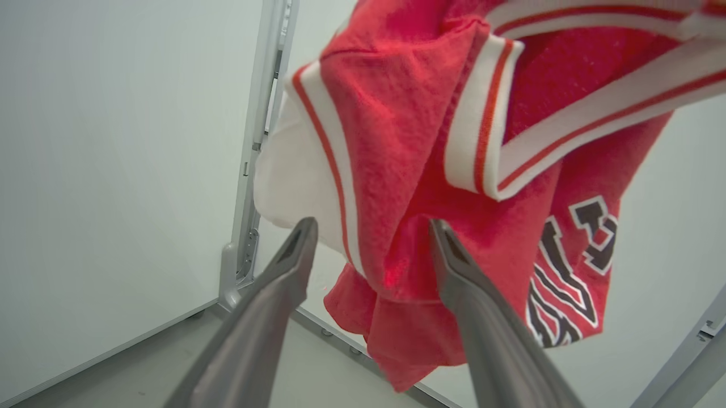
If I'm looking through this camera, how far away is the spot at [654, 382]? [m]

Approximately 0.46 m

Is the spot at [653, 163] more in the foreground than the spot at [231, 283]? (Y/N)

Y

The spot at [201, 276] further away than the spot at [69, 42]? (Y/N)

Y

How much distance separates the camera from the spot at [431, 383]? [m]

Approximately 0.65 m

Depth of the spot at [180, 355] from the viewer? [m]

Approximately 0.65 m

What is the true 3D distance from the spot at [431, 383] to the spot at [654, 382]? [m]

Approximately 0.42 m

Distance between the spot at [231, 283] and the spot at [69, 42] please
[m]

Approximately 0.59 m

